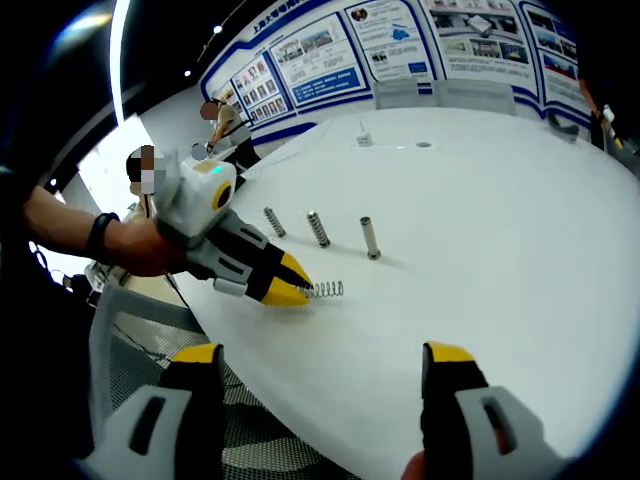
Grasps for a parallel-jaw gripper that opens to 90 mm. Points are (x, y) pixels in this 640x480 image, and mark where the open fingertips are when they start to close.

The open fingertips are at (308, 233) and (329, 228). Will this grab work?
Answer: Yes

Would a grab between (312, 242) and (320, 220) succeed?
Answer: Yes

